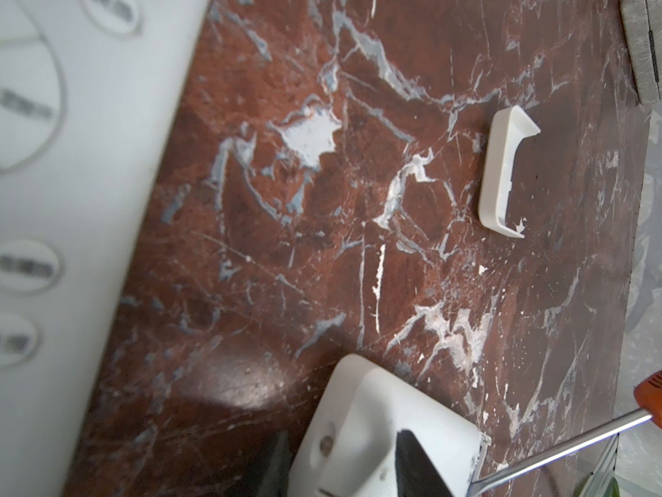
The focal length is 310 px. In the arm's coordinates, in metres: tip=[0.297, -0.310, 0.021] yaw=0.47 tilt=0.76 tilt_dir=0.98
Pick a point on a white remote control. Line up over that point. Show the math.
White remote control: pixel (41, 84)
Going straight down, the gripper lands at: (337, 451)
Gap right in the image ≈ -0.057 m
Gap up in the image ≈ 0.082 m
Image right, in the arm's axes = (cos(yaw), sin(yaw)) = (cos(0.47), sin(0.47)) = (0.892, 0.453)
Image up, in the arm's axes = (-sin(yaw), cos(yaw)) = (-0.453, 0.892)
Move = gap right × image right + gap up × image up = -0.057 × (0.892, 0.453) + 0.082 × (-0.453, 0.892) = (-0.088, 0.047) m
New position = tip + move = (0.297, -0.310) + (-0.088, 0.047) = (0.209, -0.263) m
Length of the move = √((-0.088)² + 0.047²) = 0.100 m
Lined up before moving (within 0.02 m)? 0.100 ≥ 0.02, so no
